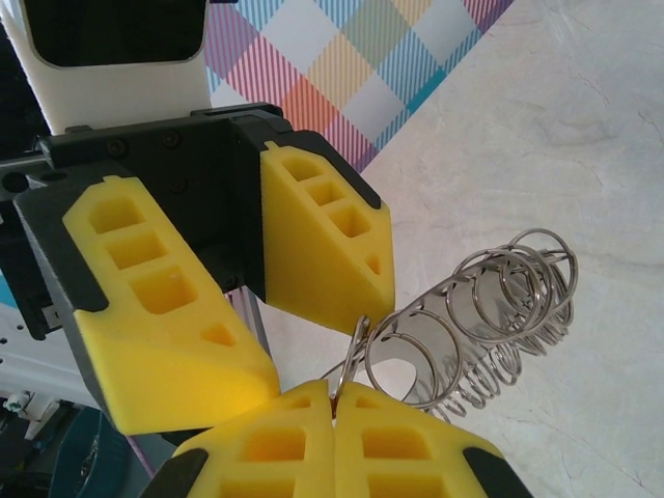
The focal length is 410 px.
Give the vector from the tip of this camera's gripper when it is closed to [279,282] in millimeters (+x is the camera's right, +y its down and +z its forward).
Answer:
(-18, -24, 46)

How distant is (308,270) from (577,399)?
10.90 inches

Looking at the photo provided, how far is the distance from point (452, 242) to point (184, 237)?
0.38 meters

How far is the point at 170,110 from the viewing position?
0.409 ft

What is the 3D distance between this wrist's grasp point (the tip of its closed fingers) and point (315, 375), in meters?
0.44

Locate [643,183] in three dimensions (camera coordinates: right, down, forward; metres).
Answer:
(0.268, -0.057, 0.341)

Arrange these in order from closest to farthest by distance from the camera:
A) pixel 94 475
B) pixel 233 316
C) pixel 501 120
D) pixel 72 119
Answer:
pixel 233 316 → pixel 72 119 → pixel 501 120 → pixel 94 475

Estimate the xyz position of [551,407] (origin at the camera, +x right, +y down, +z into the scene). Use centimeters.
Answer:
(16.9, 11.8, 30.5)

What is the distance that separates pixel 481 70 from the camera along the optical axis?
1.931 feet

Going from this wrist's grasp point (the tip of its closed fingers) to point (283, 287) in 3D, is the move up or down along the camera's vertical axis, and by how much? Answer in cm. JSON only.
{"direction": "up", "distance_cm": 2.3}

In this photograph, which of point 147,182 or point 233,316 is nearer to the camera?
point 233,316

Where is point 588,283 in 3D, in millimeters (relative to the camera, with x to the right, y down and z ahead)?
(215, 27, 332)

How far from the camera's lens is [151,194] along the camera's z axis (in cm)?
12.3

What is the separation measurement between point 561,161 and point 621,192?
0.07m

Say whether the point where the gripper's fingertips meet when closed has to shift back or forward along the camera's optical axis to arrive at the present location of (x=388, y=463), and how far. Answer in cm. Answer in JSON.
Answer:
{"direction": "back", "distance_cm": 3.3}

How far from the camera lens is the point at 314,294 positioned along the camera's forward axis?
0.403ft

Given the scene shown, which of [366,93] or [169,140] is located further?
[366,93]

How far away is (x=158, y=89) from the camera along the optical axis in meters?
0.12

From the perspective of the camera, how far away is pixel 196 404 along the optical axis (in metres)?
0.08

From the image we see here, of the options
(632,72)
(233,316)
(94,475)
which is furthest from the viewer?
(94,475)

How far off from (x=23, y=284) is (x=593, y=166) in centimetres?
44.1

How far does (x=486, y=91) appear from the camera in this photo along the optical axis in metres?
0.56

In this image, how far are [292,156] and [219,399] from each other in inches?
2.88

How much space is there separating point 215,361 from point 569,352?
1.066 feet

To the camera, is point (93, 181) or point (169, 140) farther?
point (169, 140)

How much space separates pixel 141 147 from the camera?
114 mm

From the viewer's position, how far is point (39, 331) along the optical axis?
0.421 ft
